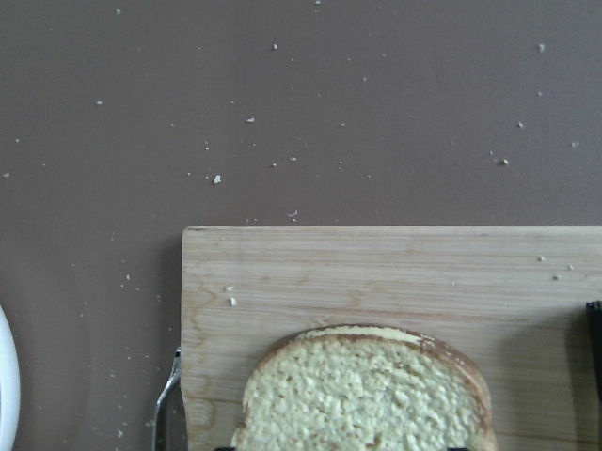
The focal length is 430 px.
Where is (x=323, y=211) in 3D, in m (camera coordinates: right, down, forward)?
(0.011, -0.006, 0.223)

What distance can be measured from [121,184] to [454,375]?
7.97 inches

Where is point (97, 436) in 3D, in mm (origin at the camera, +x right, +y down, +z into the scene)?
(-119, 124, 253)

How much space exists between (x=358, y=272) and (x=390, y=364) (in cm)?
4.3

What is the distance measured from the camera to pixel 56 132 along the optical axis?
0.267 m

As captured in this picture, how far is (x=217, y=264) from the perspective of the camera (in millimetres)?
218

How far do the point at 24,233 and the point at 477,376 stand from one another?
26.8cm

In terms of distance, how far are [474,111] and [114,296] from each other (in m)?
0.219

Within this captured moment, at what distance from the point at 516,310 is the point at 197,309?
0.488 feet

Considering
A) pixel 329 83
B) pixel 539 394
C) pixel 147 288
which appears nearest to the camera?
pixel 539 394

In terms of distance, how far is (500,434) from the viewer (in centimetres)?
18.5

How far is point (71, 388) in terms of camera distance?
0.848ft

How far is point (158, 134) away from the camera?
24.9 centimetres

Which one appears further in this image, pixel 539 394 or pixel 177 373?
pixel 177 373

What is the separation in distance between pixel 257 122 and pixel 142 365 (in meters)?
0.151

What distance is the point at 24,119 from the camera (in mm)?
274

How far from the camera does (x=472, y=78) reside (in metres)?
0.207

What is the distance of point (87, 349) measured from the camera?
257 millimetres

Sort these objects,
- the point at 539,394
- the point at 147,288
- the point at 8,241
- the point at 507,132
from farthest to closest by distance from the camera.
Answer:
the point at 8,241 → the point at 147,288 → the point at 507,132 → the point at 539,394

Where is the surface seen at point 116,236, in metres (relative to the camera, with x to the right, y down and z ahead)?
(-0.109, 0.007, 0.254)

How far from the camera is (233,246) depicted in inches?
8.50

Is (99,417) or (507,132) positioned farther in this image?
(99,417)

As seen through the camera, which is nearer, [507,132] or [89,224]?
[507,132]
